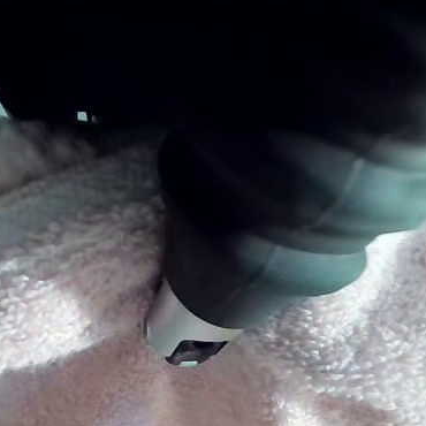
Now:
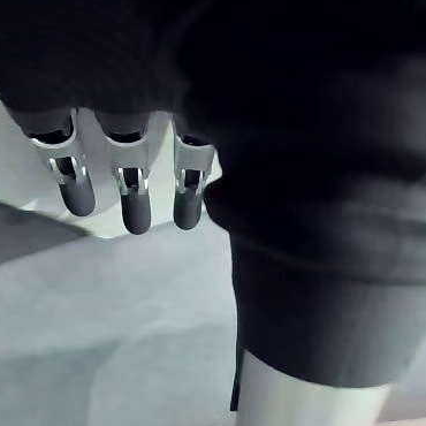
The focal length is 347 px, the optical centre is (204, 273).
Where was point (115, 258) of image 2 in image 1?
out of view
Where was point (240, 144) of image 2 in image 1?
on the gripper
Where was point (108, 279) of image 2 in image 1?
out of view
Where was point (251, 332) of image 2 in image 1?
on the gripper
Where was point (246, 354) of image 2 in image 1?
on the gripper
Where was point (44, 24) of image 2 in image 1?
on the gripper
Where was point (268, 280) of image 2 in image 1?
on the gripper
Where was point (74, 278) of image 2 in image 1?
out of view
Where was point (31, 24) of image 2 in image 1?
on the gripper
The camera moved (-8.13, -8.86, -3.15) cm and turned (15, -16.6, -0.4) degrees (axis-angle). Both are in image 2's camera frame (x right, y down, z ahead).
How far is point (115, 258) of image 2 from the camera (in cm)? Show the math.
Match in image 1: out of view, so can't triangulate
Depth ~ 22.8 cm
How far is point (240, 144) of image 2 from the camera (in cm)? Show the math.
Match in image 1: it moves with the camera, so can't triangulate
Depth ~ 5.7 cm
